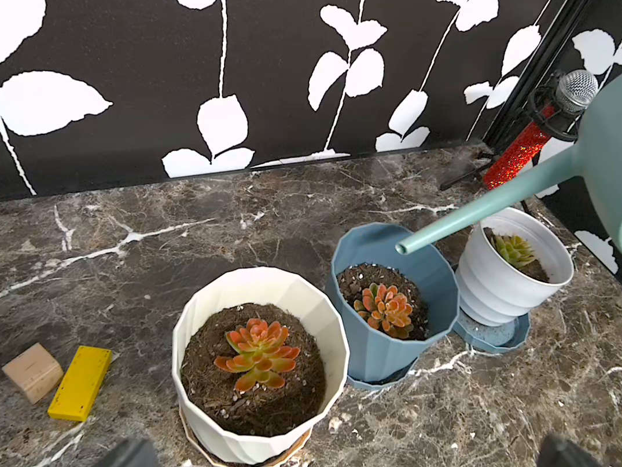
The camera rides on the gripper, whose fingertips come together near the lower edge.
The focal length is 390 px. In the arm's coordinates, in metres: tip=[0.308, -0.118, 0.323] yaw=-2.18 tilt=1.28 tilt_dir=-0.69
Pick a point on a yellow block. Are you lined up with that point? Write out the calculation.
Yellow block: pixel (79, 384)
Going straight down, the gripper lands: below the picture
Gap right in the picture ≈ -0.171 m
Gap up in the picture ≈ 0.128 m
Picture right, in the arm's axes = (cos(yaw), sin(yaw)) = (cos(-2.18), sin(-2.18)) = (-0.572, -0.820)
Picture up, in the arm's axes = (-sin(yaw), cos(yaw)) = (0.820, -0.572)
Move = gap right · picture right + gap up · picture up = -0.171 · (-0.572, -0.820) + 0.128 · (0.820, -0.572) = (0.203, 0.067) m
Target = tip + move = (0.308, -0.118) + (0.203, 0.067) = (0.511, -0.051) m
Distance to move = √(0.203² + 0.067²) = 0.214 m
Lined up (within 0.02 m)? 0.214 ≥ 0.02, so no
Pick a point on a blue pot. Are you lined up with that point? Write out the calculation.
Blue pot: pixel (433, 269)
Going straight down, the gripper lands: below the picture
Gap right in the picture ≈ 0.152 m
Gap up in the picture ≈ 0.254 m
Picture right, in the arm's axes = (cos(yaw), sin(yaw)) = (cos(-2.18), sin(-2.18)) = (-0.572, -0.820)
Picture up, in the arm's axes = (-sin(yaw), cos(yaw)) = (0.820, -0.572)
Move = gap right · picture right + gap up · picture up = 0.152 · (-0.572, -0.820) + 0.254 · (0.820, -0.572) = (0.121, -0.270) m
Target = tip + move = (0.308, -0.118) + (0.121, -0.270) = (0.429, -0.388) m
Distance to move = √(0.121² + (-0.270)²) = 0.296 m
Lined up (within 0.02 m)? 0.296 ≥ 0.02, so no
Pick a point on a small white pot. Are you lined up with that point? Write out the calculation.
Small white pot: pixel (505, 288)
Going straight down, the gripper lands: below the picture
Gap right in the picture ≈ 0.257 m
Gap up in the picture ≈ 0.264 m
Picture right, in the arm's axes = (cos(yaw), sin(yaw)) = (cos(-2.18), sin(-2.18)) = (-0.572, -0.820)
Picture up, in the arm's axes = (-sin(yaw), cos(yaw)) = (0.820, -0.572)
Move = gap right · picture right + gap up · picture up = 0.257 · (-0.572, -0.820) + 0.264 · (0.820, -0.572) = (0.069, -0.362) m
Target = tip + move = (0.308, -0.118) + (0.069, -0.362) = (0.377, -0.480) m
Distance to move = √(0.069² + (-0.362)²) = 0.369 m
Lined up (within 0.02 m)? 0.369 ≥ 0.02, so no
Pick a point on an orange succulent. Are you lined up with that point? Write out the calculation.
Orange succulent: pixel (383, 307)
Going straight down, the gripper lands: below the picture
Gap right in the picture ≈ 0.094 m
Gap up in the picture ≈ 0.202 m
Picture right, in the arm's axes = (cos(yaw), sin(yaw)) = (cos(-2.18), sin(-2.18)) = (-0.572, -0.820)
Picture up, in the arm's axes = (-sin(yaw), cos(yaw)) = (0.820, -0.572)
Move = gap right · picture right + gap up · picture up = 0.094 · (-0.572, -0.820) + 0.202 · (0.820, -0.572) = (0.112, -0.193) m
Target = tip + move = (0.308, -0.118) + (0.112, -0.193) = (0.420, -0.311) m
Distance to move = √(0.112² + (-0.193)²) = 0.223 m
Lined up (within 0.02 m)? 0.223 ≥ 0.02, so no
